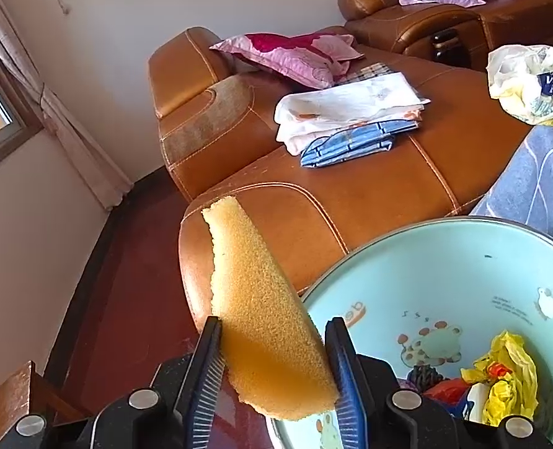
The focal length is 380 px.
Prompt: distance camera the yellow sponge located at (258, 317)
[1] 4 inches [2] 8 inches
Response: [1]

Prompt: distance camera the light blue cartoon bin located at (434, 274)
[1] 17 inches [2] 8 inches [3] 12 inches [4] 5 inches
Response: [3]

Prompt: distance camera the brown leather sofa located at (335, 174)
[1] 48 inches [2] 33 inches
Response: [2]

Prompt: distance camera point (360, 120)
[1] 22 inches [2] 15 inches [3] 34 inches
Response: [3]

